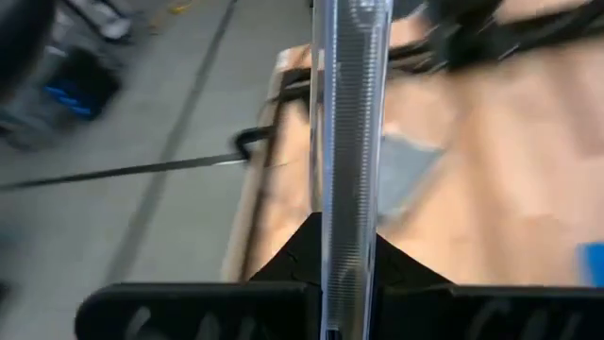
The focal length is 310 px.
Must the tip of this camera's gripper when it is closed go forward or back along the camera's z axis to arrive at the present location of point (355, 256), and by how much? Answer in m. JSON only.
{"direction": "back", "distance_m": 0.043}

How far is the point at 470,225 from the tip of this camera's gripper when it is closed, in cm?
36.0

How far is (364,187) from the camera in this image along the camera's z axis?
0.063 meters

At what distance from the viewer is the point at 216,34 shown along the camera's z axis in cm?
310.6

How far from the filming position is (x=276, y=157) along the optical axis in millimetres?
600

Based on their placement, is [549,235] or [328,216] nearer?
[328,216]

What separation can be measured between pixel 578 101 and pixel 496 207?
0.676 ft

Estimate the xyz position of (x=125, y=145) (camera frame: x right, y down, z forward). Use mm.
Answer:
(-1501, -228, 2546)

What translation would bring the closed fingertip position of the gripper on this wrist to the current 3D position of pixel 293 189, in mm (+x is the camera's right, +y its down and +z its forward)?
(-28, 10, 431)

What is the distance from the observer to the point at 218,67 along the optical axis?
271.2 cm

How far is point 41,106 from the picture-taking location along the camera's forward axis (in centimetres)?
289.8

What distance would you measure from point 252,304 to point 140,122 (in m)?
3.043

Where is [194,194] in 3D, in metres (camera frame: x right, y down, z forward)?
(-0.689, 0.132, 1.926)

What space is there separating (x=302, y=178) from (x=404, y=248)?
0.702 feet

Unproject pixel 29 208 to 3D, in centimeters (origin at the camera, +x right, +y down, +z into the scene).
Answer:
(-230.6, 29.5, 254.1)

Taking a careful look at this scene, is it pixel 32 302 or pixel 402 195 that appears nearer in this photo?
pixel 402 195

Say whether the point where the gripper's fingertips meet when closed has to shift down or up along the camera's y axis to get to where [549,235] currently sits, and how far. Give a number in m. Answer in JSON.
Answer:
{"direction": "down", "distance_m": 0.055}

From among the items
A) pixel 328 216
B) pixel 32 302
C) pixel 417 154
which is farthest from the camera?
pixel 32 302

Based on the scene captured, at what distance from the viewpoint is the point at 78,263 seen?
1.959 metres

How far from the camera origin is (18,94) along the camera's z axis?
273.9 centimetres

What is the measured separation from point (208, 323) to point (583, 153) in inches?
20.54

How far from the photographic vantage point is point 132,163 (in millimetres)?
2367

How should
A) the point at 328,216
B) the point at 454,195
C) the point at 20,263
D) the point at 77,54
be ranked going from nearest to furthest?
1. the point at 328,216
2. the point at 454,195
3. the point at 20,263
4. the point at 77,54

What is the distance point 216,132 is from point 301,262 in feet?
7.352

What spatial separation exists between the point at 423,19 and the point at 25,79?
135.27 inches

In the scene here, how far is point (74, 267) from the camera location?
1.954 metres

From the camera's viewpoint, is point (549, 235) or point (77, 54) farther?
point (77, 54)
